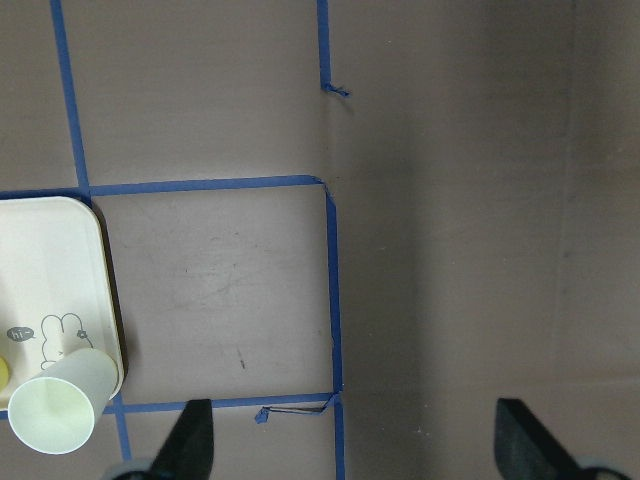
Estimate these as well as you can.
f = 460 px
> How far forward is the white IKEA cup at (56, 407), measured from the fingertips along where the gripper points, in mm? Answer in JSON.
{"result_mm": 286}
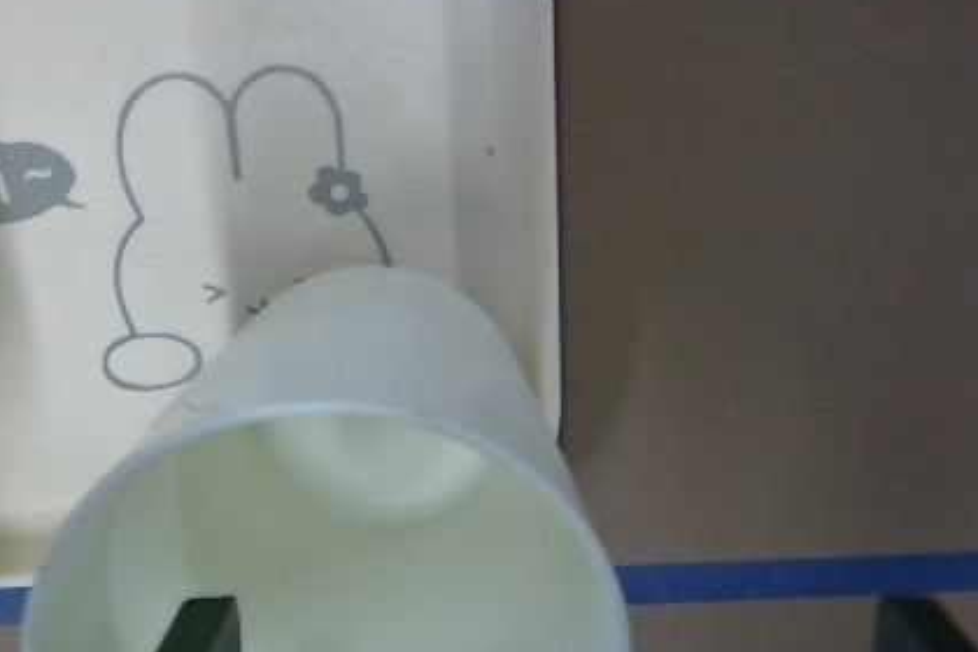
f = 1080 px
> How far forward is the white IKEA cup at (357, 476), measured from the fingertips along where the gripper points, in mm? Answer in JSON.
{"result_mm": 62}
